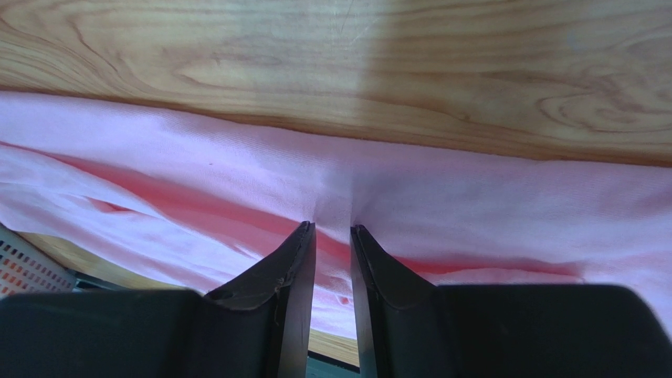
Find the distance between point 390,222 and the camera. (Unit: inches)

5.8

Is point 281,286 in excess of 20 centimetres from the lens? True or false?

false

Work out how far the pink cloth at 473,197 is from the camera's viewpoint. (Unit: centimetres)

12.2

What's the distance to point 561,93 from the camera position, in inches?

3.6

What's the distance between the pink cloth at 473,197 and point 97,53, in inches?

6.2

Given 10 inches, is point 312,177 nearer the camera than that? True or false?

true

